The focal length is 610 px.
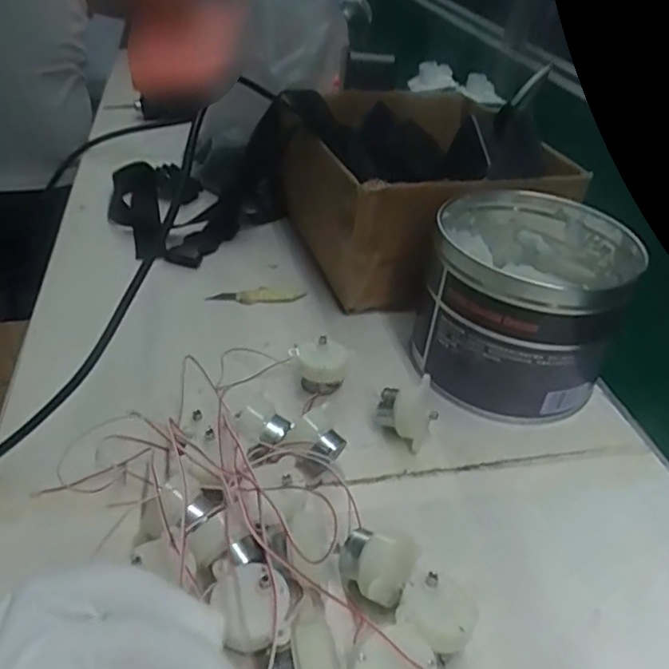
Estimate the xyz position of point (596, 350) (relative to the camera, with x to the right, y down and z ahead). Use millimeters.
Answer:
(159, 10, 370)

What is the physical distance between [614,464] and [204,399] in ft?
0.809

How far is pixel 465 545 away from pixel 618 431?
0.145 m

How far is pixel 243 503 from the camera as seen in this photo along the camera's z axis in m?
0.277

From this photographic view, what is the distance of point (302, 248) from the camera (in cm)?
54.2

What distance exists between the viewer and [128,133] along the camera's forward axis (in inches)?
26.00

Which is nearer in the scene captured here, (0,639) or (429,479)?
(0,639)

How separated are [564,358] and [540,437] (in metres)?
0.054

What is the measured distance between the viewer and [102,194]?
0.567m

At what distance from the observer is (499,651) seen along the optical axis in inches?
10.51

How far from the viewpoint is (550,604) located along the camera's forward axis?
0.944ft

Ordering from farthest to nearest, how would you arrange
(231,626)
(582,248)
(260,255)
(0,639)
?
(260,255)
(582,248)
(231,626)
(0,639)

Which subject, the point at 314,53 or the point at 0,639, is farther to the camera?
the point at 314,53

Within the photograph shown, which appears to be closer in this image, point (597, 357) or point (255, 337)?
point (597, 357)

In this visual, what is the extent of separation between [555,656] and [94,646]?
196 millimetres

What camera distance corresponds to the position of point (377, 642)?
235mm

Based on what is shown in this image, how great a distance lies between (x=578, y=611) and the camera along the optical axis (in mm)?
288

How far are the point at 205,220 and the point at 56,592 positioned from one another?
38.9cm

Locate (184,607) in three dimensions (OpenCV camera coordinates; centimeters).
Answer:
(-4.9, 9.0, 20.1)

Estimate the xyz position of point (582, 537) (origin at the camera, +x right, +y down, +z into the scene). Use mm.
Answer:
(131, 107, 322)

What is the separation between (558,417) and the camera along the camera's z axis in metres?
0.392

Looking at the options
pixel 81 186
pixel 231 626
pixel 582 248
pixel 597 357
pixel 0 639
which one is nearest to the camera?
pixel 0 639

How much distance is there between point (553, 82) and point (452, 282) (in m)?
0.507
